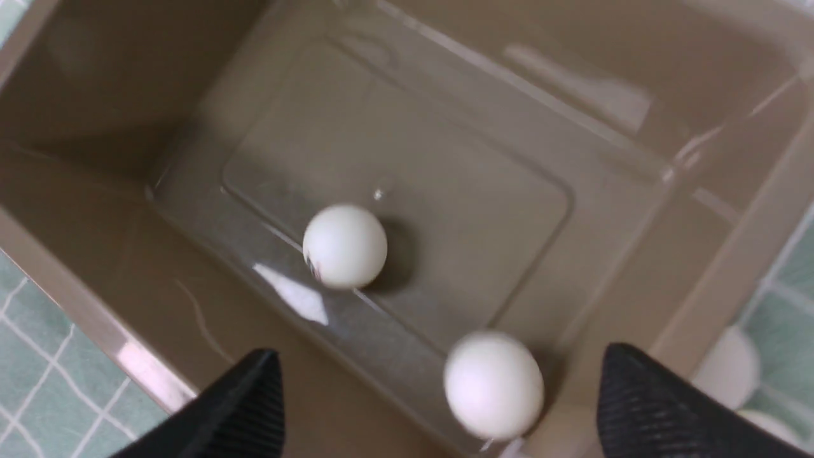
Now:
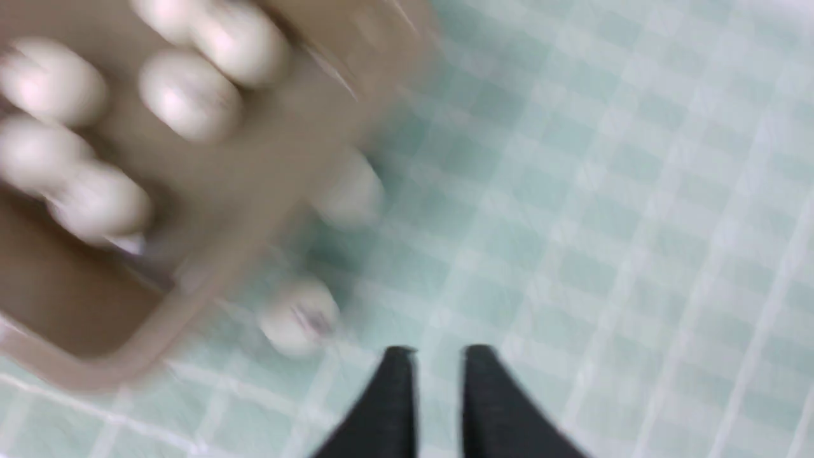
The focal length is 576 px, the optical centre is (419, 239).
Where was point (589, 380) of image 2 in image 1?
out of view
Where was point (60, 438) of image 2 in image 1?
out of view
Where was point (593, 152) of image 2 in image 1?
out of view
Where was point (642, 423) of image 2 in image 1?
out of view
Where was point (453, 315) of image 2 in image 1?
out of view
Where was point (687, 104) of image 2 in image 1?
out of view
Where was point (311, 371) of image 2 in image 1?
out of view
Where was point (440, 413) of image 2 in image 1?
out of view
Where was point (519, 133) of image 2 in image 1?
out of view
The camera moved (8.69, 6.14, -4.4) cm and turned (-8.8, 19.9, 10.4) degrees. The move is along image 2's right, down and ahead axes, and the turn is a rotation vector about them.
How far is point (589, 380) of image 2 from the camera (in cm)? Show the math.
In image 1: out of view, so can't triangulate
Estimated depth: about 34.3 cm
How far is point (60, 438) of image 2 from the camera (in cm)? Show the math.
In image 1: out of view, so can't triangulate
Estimated depth: about 31.2 cm
